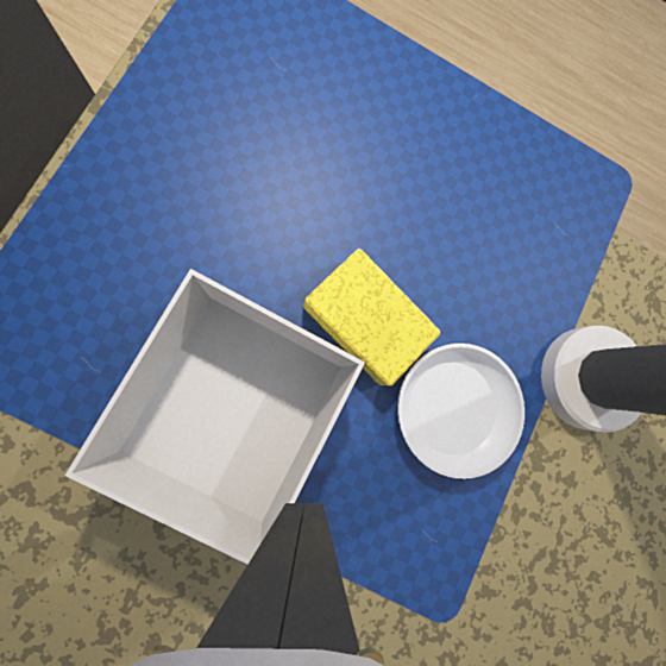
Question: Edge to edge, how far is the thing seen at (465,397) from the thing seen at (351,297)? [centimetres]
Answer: 0.5 cm.

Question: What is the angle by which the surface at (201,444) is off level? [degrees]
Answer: 0 deg.

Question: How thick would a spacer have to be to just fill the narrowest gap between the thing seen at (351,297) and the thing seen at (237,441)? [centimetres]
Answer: 0.8 cm.

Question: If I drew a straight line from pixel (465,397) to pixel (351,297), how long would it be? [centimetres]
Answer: 13.1 cm.

